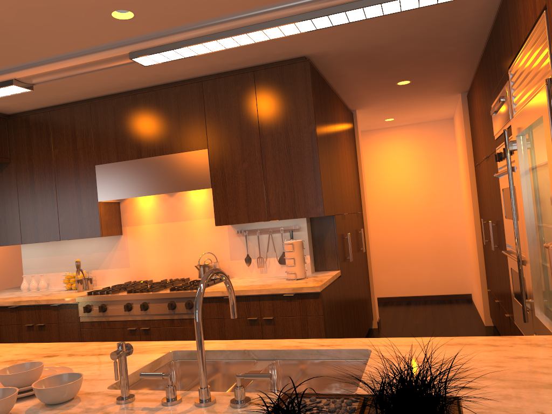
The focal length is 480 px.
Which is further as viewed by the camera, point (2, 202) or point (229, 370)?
point (2, 202)

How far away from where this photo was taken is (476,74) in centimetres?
429

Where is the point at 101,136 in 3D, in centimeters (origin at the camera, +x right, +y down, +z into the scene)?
(-150, -61, 412)

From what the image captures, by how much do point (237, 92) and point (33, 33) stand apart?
148cm

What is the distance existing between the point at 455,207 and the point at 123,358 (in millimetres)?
6304

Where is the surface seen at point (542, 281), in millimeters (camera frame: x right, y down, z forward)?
(1404, 391, 2519)

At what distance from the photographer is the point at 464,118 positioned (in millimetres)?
5324

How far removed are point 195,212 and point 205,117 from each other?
855 mm

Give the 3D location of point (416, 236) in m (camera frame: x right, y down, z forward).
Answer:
(2.07, 0.43, 7.02)

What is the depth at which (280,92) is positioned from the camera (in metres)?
3.64

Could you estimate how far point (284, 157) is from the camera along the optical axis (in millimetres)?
3626

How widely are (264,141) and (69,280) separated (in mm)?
2242

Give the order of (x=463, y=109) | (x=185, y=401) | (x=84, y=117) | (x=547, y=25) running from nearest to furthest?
(x=185, y=401) < (x=547, y=25) < (x=84, y=117) < (x=463, y=109)

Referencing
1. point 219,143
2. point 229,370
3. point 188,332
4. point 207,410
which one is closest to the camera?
point 207,410

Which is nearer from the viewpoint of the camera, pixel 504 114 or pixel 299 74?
pixel 504 114

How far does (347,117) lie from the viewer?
17.1ft

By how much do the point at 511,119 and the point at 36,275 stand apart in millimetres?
4372

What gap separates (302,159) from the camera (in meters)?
3.58

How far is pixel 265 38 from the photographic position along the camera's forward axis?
119 cm

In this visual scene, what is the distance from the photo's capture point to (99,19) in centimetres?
269

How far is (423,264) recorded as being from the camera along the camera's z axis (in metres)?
6.99

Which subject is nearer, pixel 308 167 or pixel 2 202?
pixel 308 167

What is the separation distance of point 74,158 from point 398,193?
461 cm
